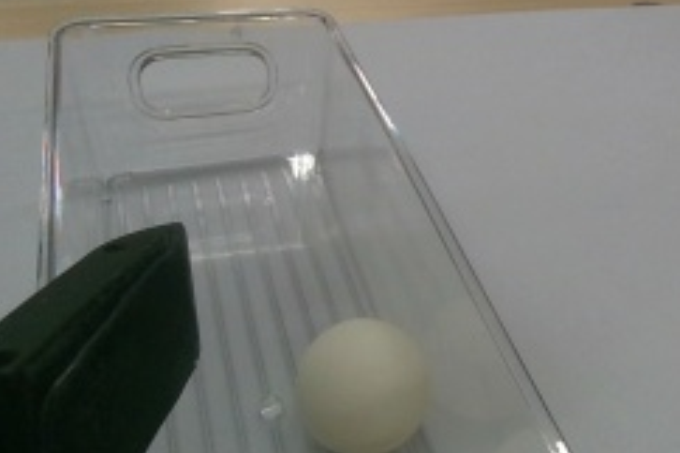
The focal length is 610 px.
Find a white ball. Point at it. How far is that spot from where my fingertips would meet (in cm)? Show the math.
Where the fingertips would meet: pixel (465, 249), depth ≈ 11.4 cm
White ball: pixel (361, 369), depth ≈ 17.2 cm
Forward = object depth - fingertip depth = 17.2 - 11.4 = 5.8 cm
Right of the fingertips ≈ -2.4 cm
Down from the fingertips ≈ 3.8 cm
Straight-line distance = sqrt(forward^2 + right^2 + down^2) = sqrt(5.8^2 + (-2.4)^2 + 3.8^2) = 7.3 cm
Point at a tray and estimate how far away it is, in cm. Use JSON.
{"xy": [220, 130], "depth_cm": 26.9}
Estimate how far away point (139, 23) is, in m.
0.222
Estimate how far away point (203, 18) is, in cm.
23.1
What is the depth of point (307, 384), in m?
0.177
